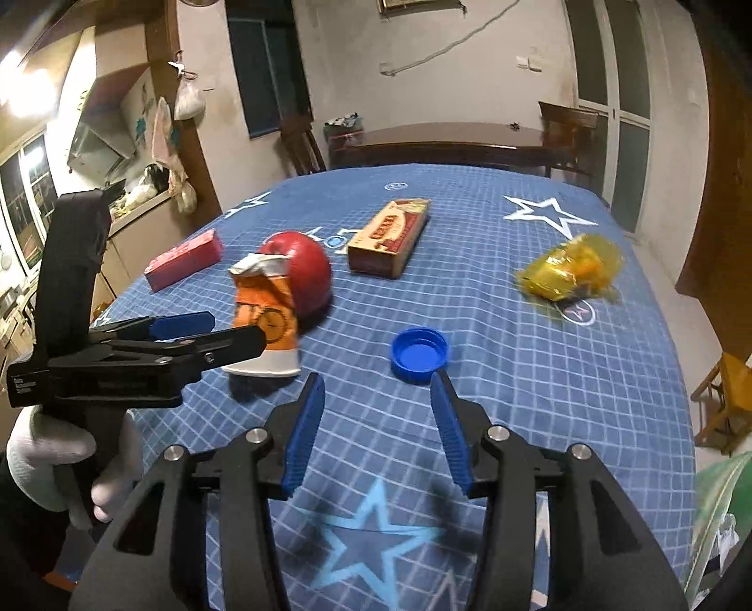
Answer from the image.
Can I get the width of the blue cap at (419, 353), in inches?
Maybe 1.5 in.
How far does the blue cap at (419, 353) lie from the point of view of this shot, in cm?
Around 19.8 cm.
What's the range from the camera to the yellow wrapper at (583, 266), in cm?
Estimated at 19.5 cm.
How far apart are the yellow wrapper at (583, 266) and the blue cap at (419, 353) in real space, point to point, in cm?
Just about 15.7 cm.
